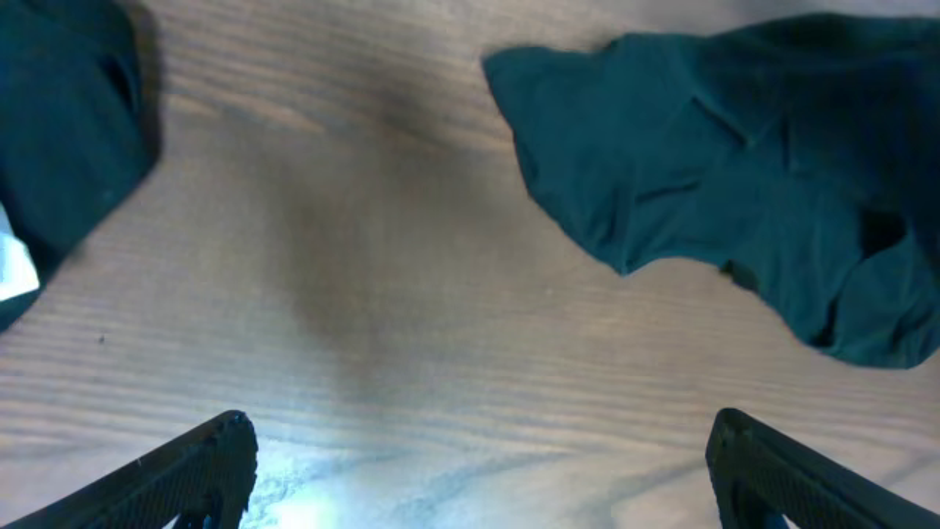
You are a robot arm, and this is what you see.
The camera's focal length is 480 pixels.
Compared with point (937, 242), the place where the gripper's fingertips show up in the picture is lower.
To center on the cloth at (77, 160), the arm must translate left.
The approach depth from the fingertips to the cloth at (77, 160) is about 15.2 cm.
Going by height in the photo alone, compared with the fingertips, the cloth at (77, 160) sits higher.
